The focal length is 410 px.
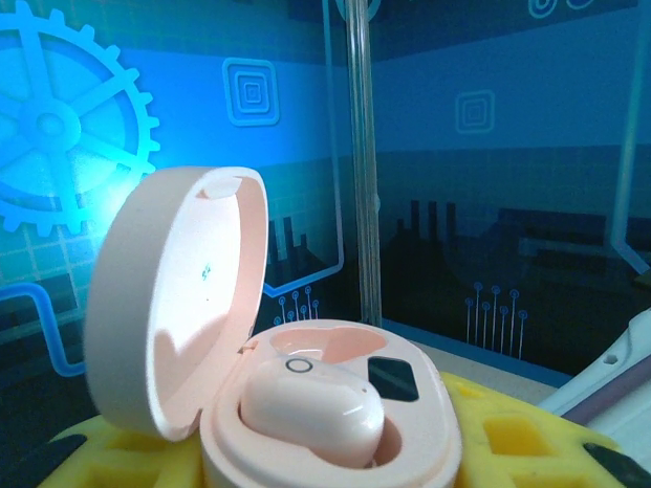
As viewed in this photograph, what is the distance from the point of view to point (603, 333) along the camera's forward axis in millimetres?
689

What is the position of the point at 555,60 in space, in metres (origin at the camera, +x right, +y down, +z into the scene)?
(0.368, -0.295, 0.650)

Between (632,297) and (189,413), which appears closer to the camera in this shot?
(189,413)

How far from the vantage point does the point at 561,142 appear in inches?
26.38

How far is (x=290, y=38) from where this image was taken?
786 millimetres

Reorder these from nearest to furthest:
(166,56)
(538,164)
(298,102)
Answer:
(166,56)
(538,164)
(298,102)

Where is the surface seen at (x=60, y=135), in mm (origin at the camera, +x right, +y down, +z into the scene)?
(-355, -145, 542)

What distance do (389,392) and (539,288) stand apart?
2.567 ft

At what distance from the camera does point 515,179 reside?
2.412 ft

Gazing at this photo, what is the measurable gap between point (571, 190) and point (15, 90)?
82.1cm

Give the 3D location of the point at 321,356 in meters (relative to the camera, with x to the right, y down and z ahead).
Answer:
(-0.001, 0.025, 0.089)

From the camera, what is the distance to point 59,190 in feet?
1.79

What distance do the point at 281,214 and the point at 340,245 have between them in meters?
0.19

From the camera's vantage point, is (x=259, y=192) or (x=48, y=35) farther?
(x=48, y=35)

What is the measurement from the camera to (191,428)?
0.197ft

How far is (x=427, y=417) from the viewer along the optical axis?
0.204ft

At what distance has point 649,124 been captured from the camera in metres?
0.59

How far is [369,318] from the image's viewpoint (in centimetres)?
103.3

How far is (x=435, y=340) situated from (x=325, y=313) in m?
0.26

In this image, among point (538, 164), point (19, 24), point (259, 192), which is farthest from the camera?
point (538, 164)

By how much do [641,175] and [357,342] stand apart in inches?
27.81

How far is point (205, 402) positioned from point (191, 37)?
28.17 inches

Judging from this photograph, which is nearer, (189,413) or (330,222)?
(189,413)
